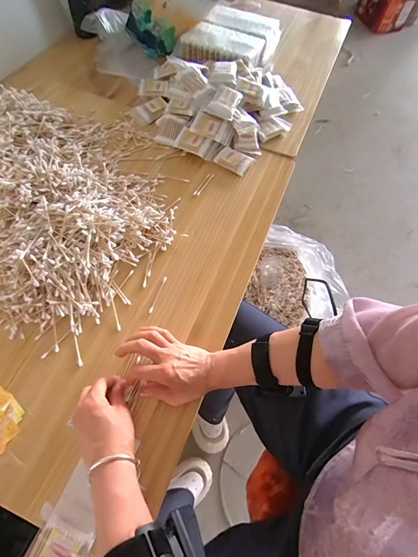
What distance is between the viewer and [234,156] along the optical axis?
27.45 inches

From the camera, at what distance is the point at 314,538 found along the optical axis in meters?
0.318

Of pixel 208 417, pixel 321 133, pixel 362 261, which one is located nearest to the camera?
pixel 208 417

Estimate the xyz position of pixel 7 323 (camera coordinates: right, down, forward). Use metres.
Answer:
(-0.338, 0.075, 0.485)

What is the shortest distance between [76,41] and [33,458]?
1157 mm

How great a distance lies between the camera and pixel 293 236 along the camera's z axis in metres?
1.055

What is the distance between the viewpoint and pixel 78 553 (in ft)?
1.199

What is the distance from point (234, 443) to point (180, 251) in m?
0.719

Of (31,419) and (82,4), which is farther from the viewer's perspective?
(82,4)

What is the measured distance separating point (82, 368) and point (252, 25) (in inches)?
40.74

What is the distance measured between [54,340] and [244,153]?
58.6 centimetres

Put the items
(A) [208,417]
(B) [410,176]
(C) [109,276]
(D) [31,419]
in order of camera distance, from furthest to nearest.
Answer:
(B) [410,176], (A) [208,417], (C) [109,276], (D) [31,419]

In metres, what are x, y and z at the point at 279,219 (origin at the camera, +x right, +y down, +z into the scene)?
(0.323, -0.272, 1.336)

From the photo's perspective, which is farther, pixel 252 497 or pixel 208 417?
pixel 208 417

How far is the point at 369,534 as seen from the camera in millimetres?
200

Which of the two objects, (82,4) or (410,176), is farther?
(410,176)

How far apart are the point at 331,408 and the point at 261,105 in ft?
2.344

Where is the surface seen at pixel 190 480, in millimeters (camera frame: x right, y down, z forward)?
(-52, 568, 822)

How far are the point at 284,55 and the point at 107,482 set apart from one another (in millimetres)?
1159

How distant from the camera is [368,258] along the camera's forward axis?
49.73 inches

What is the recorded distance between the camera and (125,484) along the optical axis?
0.315 m

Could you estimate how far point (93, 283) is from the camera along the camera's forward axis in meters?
0.521

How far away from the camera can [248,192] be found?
668 millimetres
